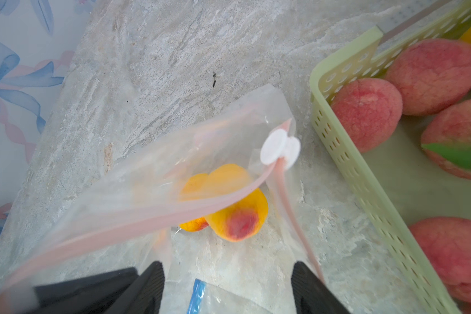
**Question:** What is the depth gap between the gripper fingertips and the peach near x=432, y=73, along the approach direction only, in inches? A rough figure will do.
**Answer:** 5 inches along the approach axis.

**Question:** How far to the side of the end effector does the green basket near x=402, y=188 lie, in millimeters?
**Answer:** 182 millimeters to the right or so.

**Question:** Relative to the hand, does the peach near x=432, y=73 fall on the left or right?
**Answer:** My answer: right.

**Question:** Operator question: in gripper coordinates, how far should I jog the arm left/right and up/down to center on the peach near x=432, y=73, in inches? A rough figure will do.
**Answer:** It's 7 inches to the right and 3 inches up in the gripper's frame.

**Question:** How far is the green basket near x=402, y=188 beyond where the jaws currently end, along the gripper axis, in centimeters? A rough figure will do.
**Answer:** Around 11 centimeters to go.

